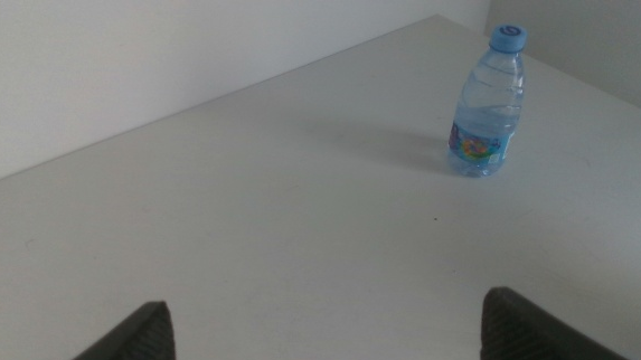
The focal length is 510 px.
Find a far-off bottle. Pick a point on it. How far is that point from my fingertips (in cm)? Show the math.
Where the fingertips would meet: pixel (338, 324), depth ≈ 11.9 cm
Far-off bottle: pixel (484, 106), depth ≈ 51.3 cm
Ahead = object depth − fingertip depth = 51.3 − 11.9 = 39.4 cm
Right of the fingertips ≈ 16.0 cm
Down from the fingertips ≈ -12.6 cm
Total distance = √(ahead² + right² + down²) = √(39.4² + 16.0² + (-12.6)²) = 44.4 cm
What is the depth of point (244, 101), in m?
0.692
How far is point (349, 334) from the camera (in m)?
0.434
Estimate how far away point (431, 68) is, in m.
0.747
